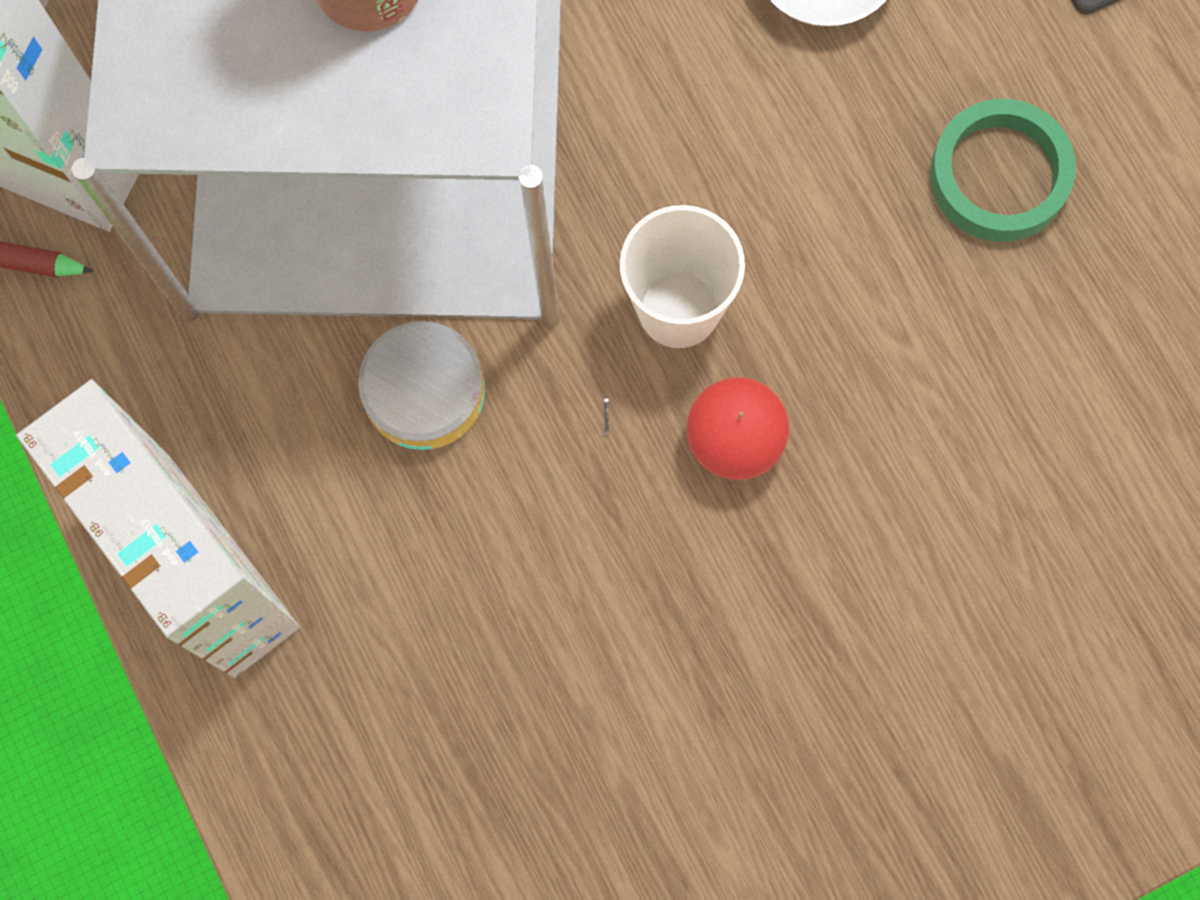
Relative to the box at <157, 531>, the cup at <681, 273> is further back by 0.24 m.
The can at <421, 385> is at a depth of 1.36 m.
The Euclidean distance from the cup at <681, 273> to the can at <421, 385> measures 0.20 m.
The point at <359, 86> lies at roughly 1.15 m from the camera.
The distance from the camera to the point at <1054, 179> is 1.42 m.
